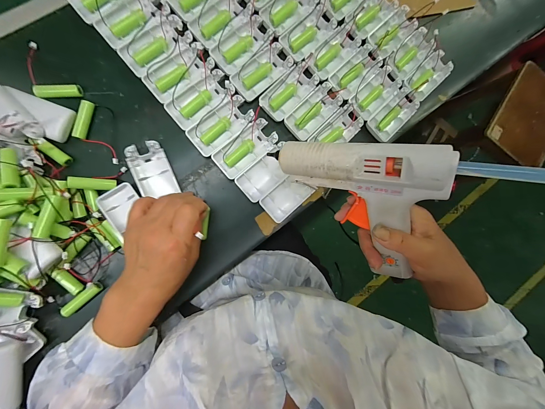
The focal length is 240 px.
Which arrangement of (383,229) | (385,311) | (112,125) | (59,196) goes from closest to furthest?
(383,229)
(59,196)
(112,125)
(385,311)

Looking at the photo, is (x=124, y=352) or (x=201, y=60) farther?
(x=201, y=60)

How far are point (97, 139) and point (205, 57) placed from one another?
18.4cm

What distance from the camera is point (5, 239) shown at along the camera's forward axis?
0.813 ft

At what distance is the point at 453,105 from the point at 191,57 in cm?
105.3

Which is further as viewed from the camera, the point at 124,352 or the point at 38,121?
the point at 38,121

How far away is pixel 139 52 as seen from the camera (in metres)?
0.319

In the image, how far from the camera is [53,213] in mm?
272

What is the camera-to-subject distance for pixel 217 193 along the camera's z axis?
0.347m

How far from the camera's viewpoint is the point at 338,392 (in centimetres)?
19.8

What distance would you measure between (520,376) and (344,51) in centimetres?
47.5

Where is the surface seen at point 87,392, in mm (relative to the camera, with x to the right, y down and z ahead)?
(-188, 190, 242)

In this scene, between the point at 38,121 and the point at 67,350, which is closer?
the point at 67,350

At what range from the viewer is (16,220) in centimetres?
25.8

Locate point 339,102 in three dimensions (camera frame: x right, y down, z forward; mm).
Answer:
(102, -155, 362)

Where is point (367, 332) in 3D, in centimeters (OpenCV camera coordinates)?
(9.9, 13.3, 24.7)

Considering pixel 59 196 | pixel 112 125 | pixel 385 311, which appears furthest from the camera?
pixel 385 311

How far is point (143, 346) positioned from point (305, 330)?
19.5 centimetres

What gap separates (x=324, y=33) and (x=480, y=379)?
1.510 feet

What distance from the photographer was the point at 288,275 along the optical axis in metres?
0.419

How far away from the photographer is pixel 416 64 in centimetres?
38.3

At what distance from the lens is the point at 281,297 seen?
0.854ft

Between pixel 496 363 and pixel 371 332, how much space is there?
16.7cm
